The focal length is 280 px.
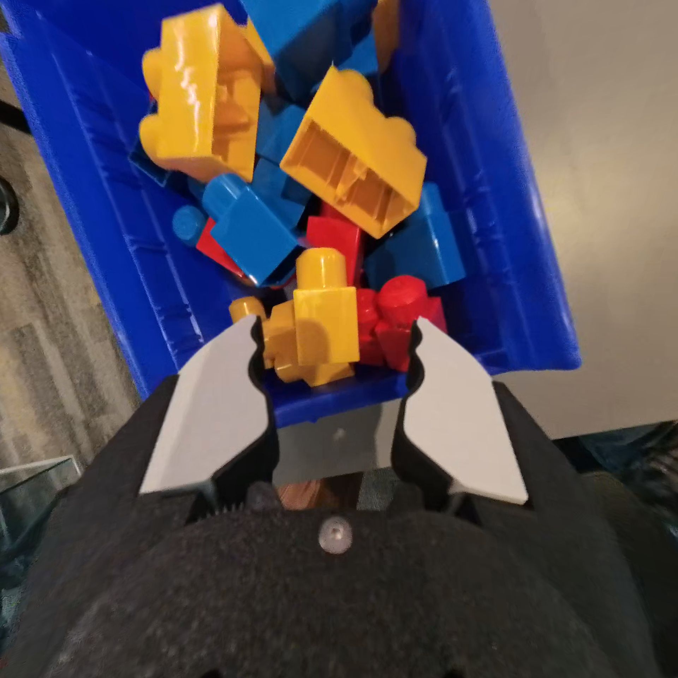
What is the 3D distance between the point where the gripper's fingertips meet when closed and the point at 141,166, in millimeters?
170

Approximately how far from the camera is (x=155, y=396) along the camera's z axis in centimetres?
8.1

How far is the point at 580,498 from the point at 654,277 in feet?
0.717

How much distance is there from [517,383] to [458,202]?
0.466ft

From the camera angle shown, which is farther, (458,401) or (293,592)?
(458,401)

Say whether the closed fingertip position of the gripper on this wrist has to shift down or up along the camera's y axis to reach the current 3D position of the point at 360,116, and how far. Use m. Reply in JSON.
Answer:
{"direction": "up", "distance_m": 0.092}

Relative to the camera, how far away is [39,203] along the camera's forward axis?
3.902 feet

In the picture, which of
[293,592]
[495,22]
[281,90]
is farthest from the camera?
[495,22]

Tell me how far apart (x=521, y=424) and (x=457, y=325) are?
148mm

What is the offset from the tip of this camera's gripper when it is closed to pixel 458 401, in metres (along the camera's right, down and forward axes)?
(0.035, 0.028, -0.062)

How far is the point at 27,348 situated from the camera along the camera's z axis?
134.5 centimetres

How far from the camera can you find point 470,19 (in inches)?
4.28

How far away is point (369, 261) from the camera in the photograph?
192 mm

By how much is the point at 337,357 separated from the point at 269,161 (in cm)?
12.0

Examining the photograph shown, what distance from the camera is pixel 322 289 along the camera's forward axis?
140 mm

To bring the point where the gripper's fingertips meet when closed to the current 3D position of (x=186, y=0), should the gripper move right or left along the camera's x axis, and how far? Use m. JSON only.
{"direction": "left", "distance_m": 0.096}

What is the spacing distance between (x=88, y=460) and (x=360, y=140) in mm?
1879

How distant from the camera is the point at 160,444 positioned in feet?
0.222

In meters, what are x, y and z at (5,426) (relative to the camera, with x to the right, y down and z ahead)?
(-1.718, 0.451, 1.467)

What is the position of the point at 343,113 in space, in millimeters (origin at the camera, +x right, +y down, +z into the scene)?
(2, -98, 124)

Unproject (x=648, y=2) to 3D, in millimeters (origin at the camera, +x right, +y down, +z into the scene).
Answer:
(184, -200, 169)

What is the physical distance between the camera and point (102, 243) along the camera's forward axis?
0.164 meters

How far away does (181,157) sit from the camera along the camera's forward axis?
0.143m

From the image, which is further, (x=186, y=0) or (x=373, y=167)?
(x=186, y=0)

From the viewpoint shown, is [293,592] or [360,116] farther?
[360,116]

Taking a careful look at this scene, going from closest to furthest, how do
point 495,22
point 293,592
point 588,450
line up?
point 293,592
point 495,22
point 588,450

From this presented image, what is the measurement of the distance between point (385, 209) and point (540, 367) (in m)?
0.116
